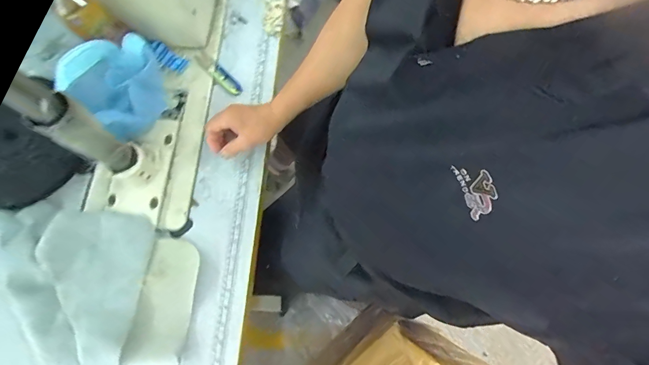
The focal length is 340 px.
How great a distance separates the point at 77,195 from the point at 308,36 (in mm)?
1059

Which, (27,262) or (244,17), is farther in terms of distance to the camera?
(244,17)

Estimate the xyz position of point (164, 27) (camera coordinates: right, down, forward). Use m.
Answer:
(-0.268, -0.258, 0.574)

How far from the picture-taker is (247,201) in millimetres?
601

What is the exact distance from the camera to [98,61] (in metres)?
0.53

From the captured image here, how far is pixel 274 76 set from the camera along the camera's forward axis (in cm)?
66.0

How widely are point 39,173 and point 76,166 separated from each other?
0.06 metres

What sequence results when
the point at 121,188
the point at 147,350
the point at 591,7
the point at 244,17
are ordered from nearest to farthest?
1. the point at 591,7
2. the point at 147,350
3. the point at 121,188
4. the point at 244,17

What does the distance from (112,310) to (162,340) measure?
9.3 cm

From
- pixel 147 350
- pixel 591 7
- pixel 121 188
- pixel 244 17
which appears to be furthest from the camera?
pixel 244 17

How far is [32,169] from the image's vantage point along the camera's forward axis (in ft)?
2.01

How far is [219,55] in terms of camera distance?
2.144 feet

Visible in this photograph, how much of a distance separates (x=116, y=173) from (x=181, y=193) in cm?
10.3

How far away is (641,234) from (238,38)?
680 millimetres

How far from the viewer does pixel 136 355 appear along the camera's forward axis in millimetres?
488

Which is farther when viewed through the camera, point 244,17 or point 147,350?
point 244,17

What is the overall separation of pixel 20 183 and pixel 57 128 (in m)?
0.34

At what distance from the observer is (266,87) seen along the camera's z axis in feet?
2.12

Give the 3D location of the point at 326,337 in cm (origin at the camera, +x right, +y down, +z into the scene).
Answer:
(0.5, 53.7, 118.9)

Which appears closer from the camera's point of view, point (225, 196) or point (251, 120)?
point (251, 120)

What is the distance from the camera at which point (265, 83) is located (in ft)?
2.13

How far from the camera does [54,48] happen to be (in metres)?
0.60

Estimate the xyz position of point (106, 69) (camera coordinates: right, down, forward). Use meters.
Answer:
(-0.345, -0.179, 0.545)
